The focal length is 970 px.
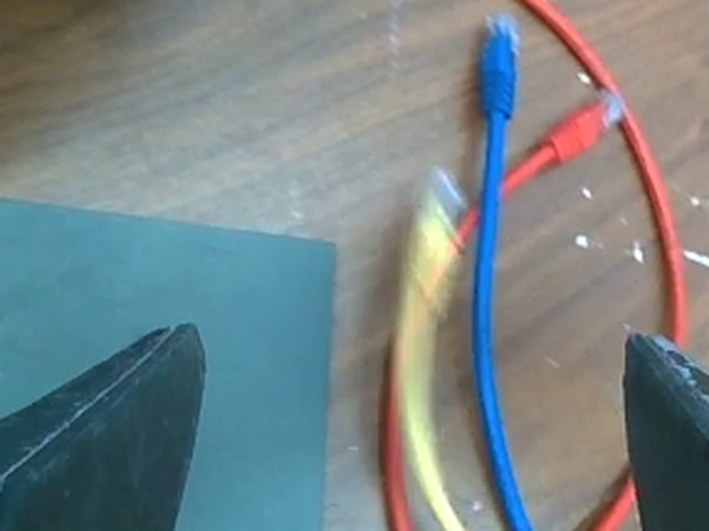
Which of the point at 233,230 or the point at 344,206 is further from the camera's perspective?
the point at 344,206

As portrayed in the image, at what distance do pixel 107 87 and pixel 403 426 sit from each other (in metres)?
0.14

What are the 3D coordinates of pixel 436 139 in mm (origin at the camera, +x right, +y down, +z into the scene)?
(30, -46, 345)

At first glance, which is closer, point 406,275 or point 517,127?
point 406,275

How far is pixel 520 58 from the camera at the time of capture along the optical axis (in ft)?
1.20

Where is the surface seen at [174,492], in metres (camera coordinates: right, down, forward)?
(-0.025, 0.032, 0.143)

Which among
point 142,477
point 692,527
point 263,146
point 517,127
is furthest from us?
point 517,127

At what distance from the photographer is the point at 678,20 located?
399 millimetres

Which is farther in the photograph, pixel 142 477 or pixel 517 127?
pixel 517 127

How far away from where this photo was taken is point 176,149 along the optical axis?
31.2 cm

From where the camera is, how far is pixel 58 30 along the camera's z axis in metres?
0.30

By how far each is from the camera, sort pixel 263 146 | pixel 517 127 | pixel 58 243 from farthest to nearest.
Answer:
pixel 517 127 → pixel 263 146 → pixel 58 243

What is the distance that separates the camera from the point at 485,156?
0.34 meters

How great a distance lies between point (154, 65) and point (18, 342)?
102mm

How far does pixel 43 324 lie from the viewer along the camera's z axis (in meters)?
0.26

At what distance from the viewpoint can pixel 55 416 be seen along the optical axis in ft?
0.36

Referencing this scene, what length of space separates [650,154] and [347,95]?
0.429ft

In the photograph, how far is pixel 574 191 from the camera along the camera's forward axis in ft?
1.19

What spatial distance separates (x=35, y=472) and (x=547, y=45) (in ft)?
1.03

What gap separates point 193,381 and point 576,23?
0.911ft

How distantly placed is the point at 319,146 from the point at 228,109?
0.107 feet

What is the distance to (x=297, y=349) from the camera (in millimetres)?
286

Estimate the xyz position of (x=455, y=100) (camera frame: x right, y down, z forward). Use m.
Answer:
(0.038, -0.061, 0.351)
